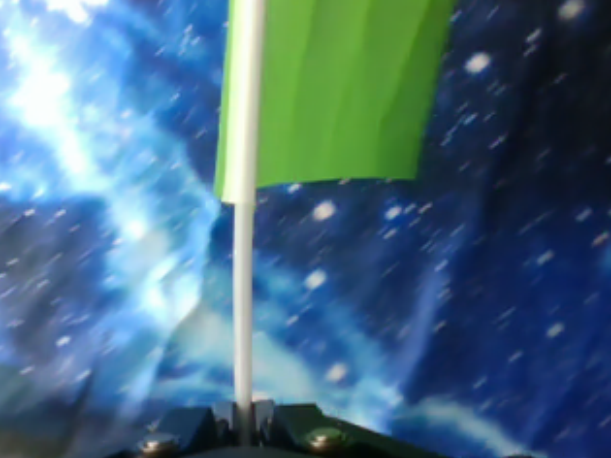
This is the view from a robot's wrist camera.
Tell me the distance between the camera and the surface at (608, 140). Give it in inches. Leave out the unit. 18.4
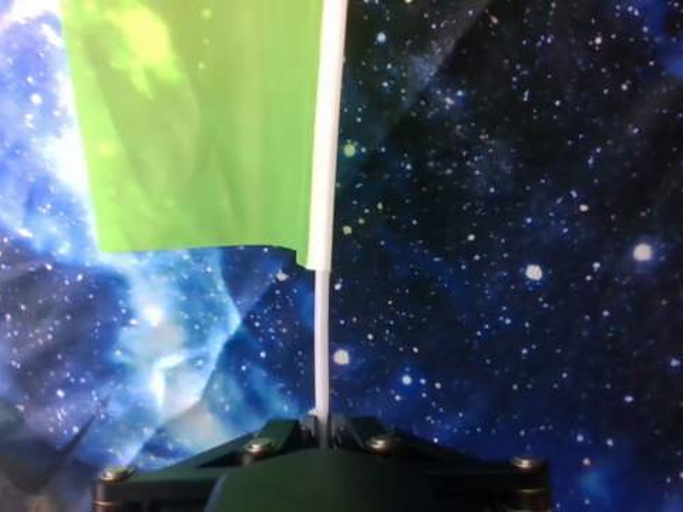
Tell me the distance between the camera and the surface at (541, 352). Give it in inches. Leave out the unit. 13.6
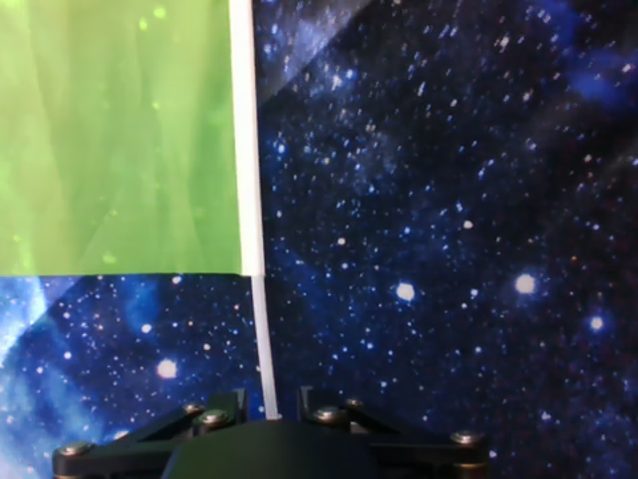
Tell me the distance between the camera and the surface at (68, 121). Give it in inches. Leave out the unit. 10.1
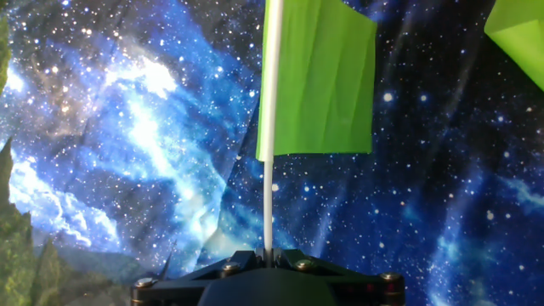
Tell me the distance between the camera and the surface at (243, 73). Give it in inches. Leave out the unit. 18.3
